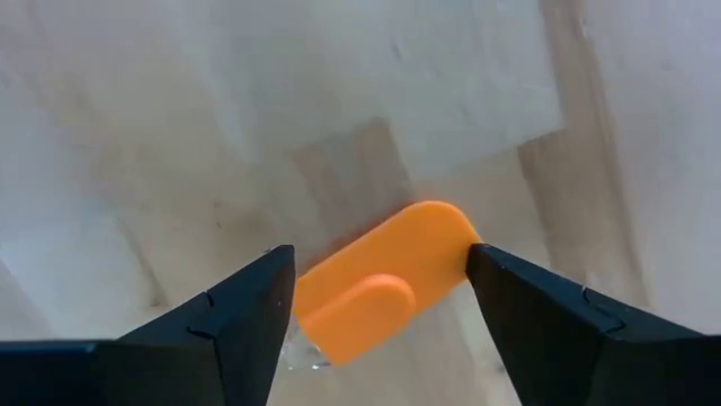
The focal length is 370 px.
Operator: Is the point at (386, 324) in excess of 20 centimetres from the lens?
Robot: nope
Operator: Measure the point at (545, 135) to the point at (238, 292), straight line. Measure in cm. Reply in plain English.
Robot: The segment joining the point at (545, 135) and the point at (238, 292) has a length of 7.8 centimetres.
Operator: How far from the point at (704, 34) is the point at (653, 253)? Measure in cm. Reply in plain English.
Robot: The real-world distance between the point at (653, 253) and the point at (704, 34) is approximately 5.3 centimetres.
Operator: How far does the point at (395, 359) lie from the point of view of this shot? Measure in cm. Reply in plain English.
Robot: In this image, the depth of the point at (395, 359) is roughly 11.1 centimetres.
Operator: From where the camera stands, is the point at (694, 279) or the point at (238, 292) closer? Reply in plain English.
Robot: Between the point at (694, 279) and the point at (238, 292), the lens is nearest to the point at (238, 292).
